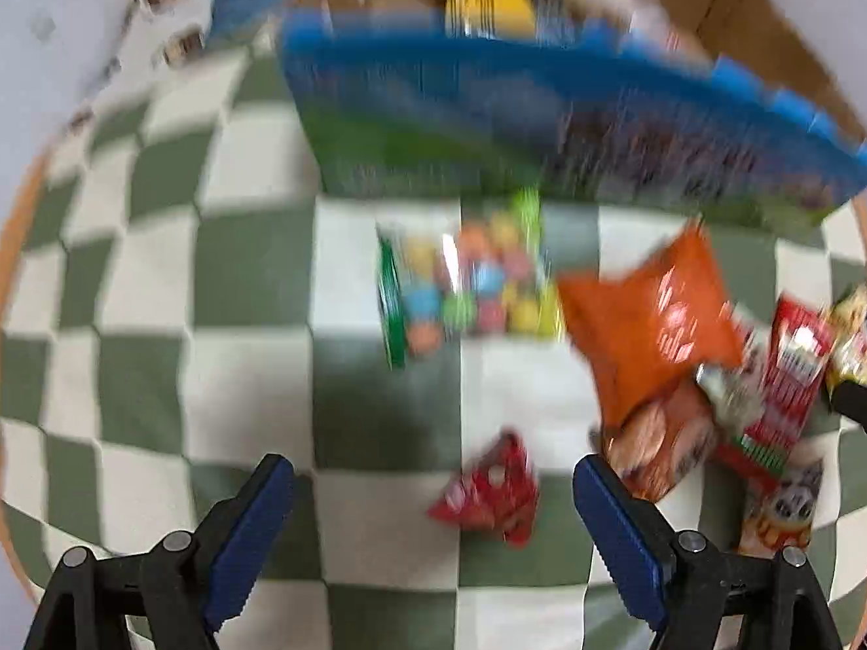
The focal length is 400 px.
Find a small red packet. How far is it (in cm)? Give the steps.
Position in the image: (488, 499)
Opposite edges: (477, 530), (510, 429)
Span in pixels = √((510 - 477)² + (530 - 429)²) = 106 px
Actual span ≈ 5.1 cm
Depth = focal length · actual span / span in pixels = 400 · 5.1 / 106 = 19.2 cm
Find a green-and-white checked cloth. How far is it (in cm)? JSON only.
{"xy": [181, 309], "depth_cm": 18.5}
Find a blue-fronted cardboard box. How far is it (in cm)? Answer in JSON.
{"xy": [495, 119], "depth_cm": 12.5}
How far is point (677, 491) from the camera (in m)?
0.186
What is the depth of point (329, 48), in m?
0.085
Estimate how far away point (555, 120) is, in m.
0.123
